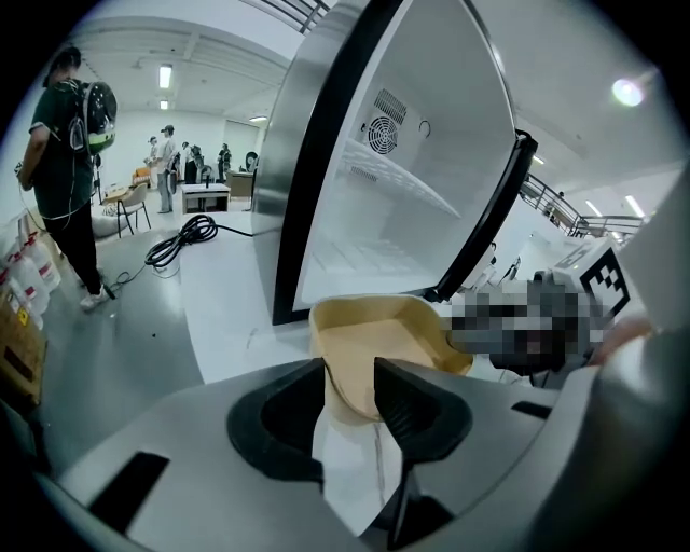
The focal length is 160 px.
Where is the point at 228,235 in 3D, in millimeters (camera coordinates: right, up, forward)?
(-279, 97, 317)

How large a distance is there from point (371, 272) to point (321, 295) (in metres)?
0.13

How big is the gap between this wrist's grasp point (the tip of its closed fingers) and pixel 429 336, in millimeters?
101

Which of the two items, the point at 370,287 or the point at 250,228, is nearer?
the point at 370,287

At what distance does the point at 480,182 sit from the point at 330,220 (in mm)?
359

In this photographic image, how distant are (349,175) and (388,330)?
0.31 meters

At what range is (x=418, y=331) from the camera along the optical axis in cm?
17.7

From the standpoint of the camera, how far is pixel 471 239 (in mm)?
328

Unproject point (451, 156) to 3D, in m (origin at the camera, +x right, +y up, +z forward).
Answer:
(0.258, 0.307, 0.315)

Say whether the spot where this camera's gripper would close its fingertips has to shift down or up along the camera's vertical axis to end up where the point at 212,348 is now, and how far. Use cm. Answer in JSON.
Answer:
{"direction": "down", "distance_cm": 2.7}

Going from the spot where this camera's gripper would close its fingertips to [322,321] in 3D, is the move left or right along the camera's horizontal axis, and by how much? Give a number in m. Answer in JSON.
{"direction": "left", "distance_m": 0.032}

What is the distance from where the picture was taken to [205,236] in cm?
27.1

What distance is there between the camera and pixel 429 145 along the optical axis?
1.112ft

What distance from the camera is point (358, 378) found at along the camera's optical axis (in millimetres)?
130

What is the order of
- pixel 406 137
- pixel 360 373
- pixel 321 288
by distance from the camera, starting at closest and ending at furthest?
pixel 360 373
pixel 321 288
pixel 406 137

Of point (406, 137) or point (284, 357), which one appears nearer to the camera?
point (284, 357)

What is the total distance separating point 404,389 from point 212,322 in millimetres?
222

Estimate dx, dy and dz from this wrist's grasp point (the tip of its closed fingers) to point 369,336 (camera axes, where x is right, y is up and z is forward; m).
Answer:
(0.013, -0.008, 0.053)

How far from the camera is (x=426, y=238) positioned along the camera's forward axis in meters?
0.41

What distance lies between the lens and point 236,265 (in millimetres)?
256

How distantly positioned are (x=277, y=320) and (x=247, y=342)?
4.9 centimetres

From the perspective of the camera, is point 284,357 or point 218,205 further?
point 218,205

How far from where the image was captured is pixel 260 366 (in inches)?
6.04

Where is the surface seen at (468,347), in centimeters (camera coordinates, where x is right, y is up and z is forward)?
(12.5, -7.4, 14.0)

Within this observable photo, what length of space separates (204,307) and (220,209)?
2594mm

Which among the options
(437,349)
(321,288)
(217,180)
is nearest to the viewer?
(437,349)

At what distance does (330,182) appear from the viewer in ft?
0.35
